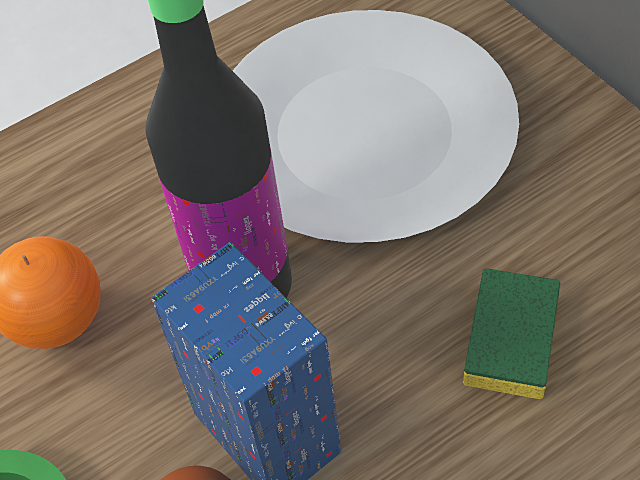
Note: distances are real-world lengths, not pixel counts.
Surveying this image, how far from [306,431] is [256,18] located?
0.461 metres

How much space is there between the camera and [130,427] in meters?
0.752

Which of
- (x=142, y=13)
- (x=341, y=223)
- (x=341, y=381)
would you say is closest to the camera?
(x=341, y=381)

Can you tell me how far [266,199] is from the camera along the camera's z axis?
0.700m

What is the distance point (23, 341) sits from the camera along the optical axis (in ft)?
2.479

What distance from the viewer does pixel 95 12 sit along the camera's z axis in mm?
1983

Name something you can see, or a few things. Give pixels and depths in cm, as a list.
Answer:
- sponge (512, 333): 74.6 cm

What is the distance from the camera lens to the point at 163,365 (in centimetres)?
77.9

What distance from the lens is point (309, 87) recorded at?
3.034 ft

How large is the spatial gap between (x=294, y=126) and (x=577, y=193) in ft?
0.794

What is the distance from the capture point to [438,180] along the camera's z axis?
85.2 centimetres

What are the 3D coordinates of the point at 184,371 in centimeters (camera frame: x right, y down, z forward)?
(-8.8, 8.5, 68.1)

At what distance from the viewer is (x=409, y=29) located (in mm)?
938

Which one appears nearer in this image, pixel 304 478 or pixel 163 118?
pixel 163 118

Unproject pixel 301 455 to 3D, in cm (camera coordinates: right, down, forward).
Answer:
(-1.2, 14.0, 68.5)

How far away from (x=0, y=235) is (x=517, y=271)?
1.365 feet

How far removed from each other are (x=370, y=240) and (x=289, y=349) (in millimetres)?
223

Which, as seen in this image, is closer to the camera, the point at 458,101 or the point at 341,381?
the point at 341,381
